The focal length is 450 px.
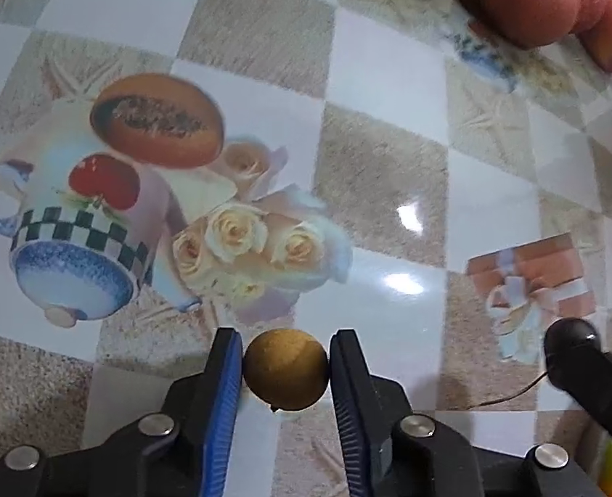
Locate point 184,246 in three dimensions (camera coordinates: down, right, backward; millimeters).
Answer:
(-1, -43, -153)

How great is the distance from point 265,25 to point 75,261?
0.13 m

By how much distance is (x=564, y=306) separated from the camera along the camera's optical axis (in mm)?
216

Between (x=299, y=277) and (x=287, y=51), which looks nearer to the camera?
(x=299, y=277)

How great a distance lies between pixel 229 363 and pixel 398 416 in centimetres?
4.3

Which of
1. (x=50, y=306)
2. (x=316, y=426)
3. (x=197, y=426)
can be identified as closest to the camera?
(x=197, y=426)

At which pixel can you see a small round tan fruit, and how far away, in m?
(285, 368), 0.120 m

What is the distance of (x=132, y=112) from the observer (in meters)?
0.16

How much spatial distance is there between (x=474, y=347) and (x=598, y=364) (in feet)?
0.23

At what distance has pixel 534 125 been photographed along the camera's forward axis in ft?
0.80

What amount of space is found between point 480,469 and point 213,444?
0.169 ft

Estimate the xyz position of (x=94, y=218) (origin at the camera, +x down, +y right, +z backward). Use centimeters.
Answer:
(-1.0, -7.4, -14.3)

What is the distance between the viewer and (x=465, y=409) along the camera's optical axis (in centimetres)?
17.9

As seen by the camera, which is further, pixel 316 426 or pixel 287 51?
pixel 287 51

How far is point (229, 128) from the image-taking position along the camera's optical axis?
0.556 ft

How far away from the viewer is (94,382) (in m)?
0.13

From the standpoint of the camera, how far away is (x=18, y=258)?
130 mm

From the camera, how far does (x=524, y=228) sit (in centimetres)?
21.7
